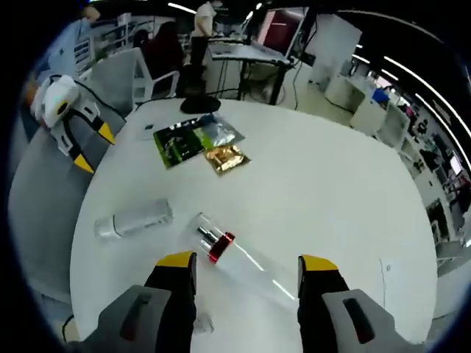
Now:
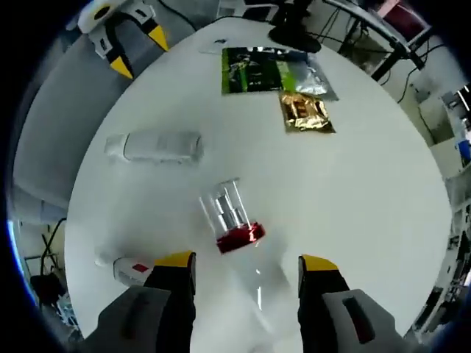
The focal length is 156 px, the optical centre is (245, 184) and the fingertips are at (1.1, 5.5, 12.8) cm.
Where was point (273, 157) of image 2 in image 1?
[218, 196]
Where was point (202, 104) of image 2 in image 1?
[156, 180]
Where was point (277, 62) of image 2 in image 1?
[194, 131]
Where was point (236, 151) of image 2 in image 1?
[193, 202]
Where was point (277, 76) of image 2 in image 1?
[198, 141]
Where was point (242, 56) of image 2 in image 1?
[169, 135]
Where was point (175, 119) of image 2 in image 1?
[141, 196]
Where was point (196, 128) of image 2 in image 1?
[160, 197]
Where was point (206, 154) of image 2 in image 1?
[174, 212]
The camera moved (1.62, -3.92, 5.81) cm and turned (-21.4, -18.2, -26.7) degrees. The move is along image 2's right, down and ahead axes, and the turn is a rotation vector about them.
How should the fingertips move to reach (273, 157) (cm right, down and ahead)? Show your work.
Same point in image 1: (218, 196)
Lens distortion: small
Without the rotation = (218, 196) rotated by (21.4, 18.2, 26.7) degrees = (278, 136)
Disparity in y = 136 − 157 = -21 px
Pixels from centre = 136 − 184 = -48 px
Depth = (focal length × move down − pixels from centre × move ahead) ÷ disparity = (156 × (-3.92) − (-48) × 5.81) ÷ (-21) = (-611.52 − (-278.88)) ÷ (-21) = -332.64 ÷ (-21) = 15.8 cm
Right of the camera = (x − centre x) × depth ÷ focal length = (273 − 245) × 15.8 ÷ 156 = 2.8 cm
Down from the camera = (y − centre y) × depth ÷ focal length = (157 − 184) × 15.8 ÷ 156 = -2.7 cm
From the fingertips = (right, down, depth) − fingertips = (2.8, -2.7, 15.8) − (1.1, 5.5, 12.8) = (1.7, -8.2, 3.0) cm
Between the fingers? no
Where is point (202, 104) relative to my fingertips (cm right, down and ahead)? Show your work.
Same point in image 1: (156, 180)
Lens distortion: too large to triangulate
Depth by eye ≈ 15.7 cm
Right of the camera ≈ -4.9 cm
Down from the camera ≈ -9.2 cm
From the fingertips = (right, down, depth) − fingertips = (-4.9, -9.2, 15.7) − (1.1, 5.5, 12.8) = (-6.0, -14.7, 2.9) cm
Between the fingers? no
